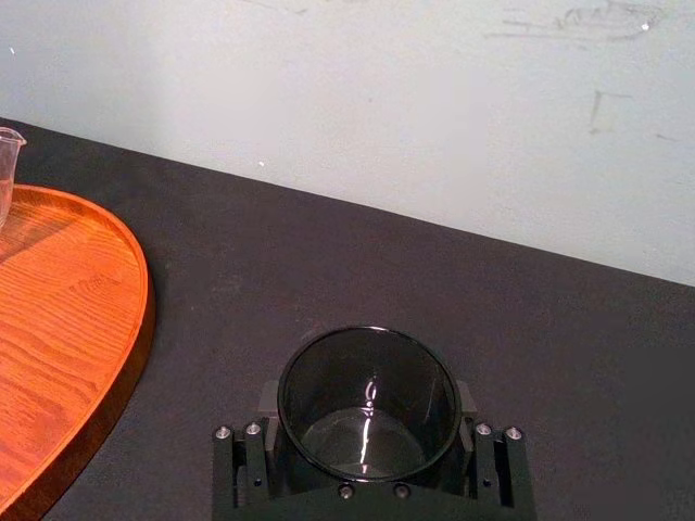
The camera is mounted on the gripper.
Operator: The point at (563, 221) vs the point at (342, 192), which is nearer the lens?
Robot: the point at (563, 221)
Operator: How far from the camera would you say the point at (27, 103) is?
Robot: approximately 471mm
Operator: From where this photo was taken, how far away is the point at (265, 106)?
Robot: approximately 365mm
Operator: distance camera the point at (226, 481)
Robot: approximately 139mm
Operator: Distance of the point at (343, 360) relative to the point at (226, 481)?
Robot: approximately 67mm
Operator: For this image, is the point at (343, 360) less than 400mm away from the camera? Write 1 for yes and 0 for no.
Robot: 1
